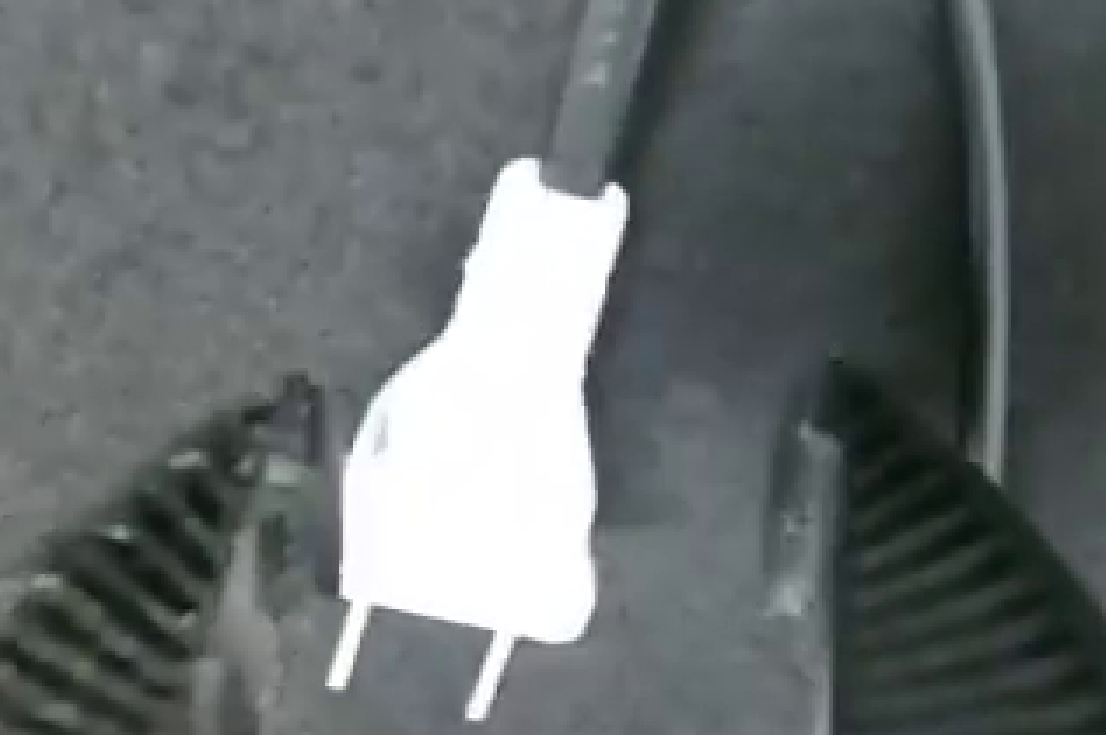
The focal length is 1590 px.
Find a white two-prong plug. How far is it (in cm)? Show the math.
Pixel: (467, 502)
Opposite edges: (462, 623), (498, 177)
Span in pixels = sqrt((498 - 462)^2 + (623 - 177)^2) = 447 px
Physical span ≈ 3.5 cm
Distance = focal length * physical span / span in pixels = 1590 * 3.5 / 447 = 12.4 cm
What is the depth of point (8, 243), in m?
0.127
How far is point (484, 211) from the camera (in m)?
0.123
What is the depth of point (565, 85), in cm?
11.6
